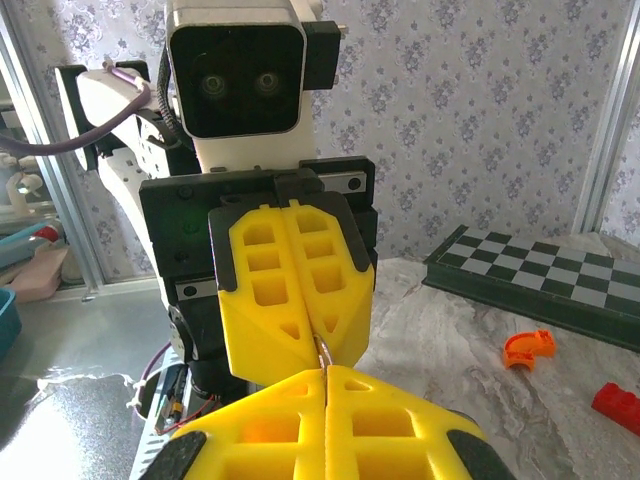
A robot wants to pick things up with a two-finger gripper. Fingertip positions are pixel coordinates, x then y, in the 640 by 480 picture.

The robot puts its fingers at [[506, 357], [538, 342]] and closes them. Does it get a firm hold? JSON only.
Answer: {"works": false, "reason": "too_narrow"}

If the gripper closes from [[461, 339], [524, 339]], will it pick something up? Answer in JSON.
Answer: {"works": false, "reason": "finger_hits_object"}

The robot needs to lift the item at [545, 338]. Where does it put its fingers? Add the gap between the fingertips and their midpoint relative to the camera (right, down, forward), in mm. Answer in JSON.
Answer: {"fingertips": [[503, 338], [544, 363]], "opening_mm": 58, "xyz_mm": [266, 145, 513]}

